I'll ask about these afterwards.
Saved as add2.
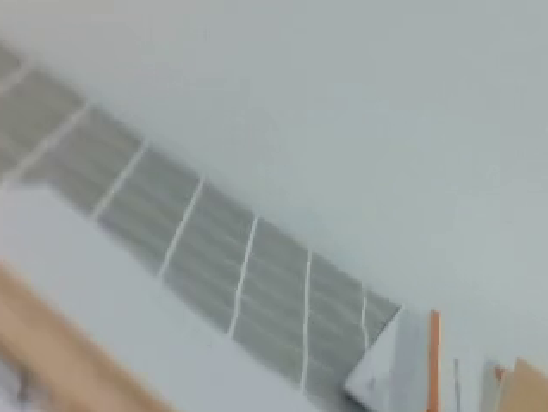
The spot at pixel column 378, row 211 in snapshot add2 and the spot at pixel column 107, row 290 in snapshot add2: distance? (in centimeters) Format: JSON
{"answer_cm": 31.0}
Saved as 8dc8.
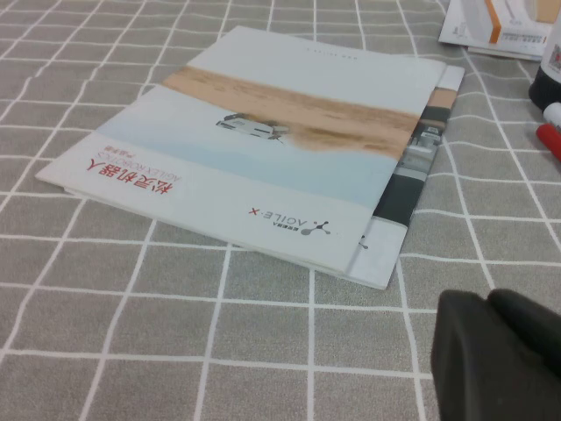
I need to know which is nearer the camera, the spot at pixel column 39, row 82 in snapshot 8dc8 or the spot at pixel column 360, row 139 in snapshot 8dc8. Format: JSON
{"answer": "spot at pixel column 360, row 139 in snapshot 8dc8"}
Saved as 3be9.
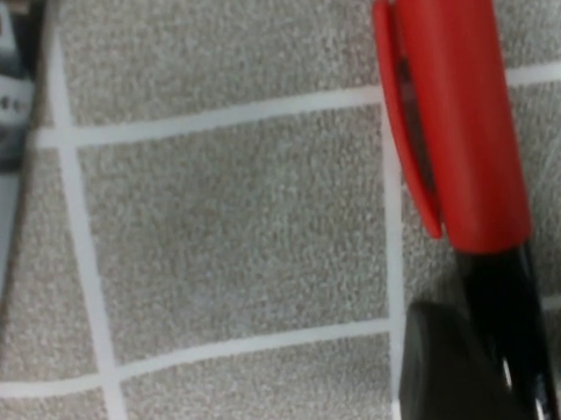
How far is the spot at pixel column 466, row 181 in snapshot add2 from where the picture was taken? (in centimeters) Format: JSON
{"answer_cm": 77.4}
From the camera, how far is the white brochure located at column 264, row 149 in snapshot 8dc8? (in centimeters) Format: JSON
{"answer_cm": 38.5}
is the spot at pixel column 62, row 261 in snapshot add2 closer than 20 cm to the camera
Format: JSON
{"answer": false}
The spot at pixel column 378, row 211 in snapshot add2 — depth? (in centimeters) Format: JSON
{"answer_cm": 79.0}
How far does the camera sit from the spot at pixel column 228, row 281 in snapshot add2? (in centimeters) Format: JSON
{"answer_cm": 64.2}
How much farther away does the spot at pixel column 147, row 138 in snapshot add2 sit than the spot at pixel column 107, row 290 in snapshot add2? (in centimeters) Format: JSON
{"answer_cm": 26.1}
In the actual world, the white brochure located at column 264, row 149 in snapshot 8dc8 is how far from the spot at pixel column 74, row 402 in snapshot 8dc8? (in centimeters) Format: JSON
{"answer_cm": 21.3}
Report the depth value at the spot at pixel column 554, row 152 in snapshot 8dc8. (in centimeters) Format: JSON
{"answer_cm": 38.7}
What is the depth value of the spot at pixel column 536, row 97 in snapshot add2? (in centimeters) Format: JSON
{"answer_cm": 74.5}
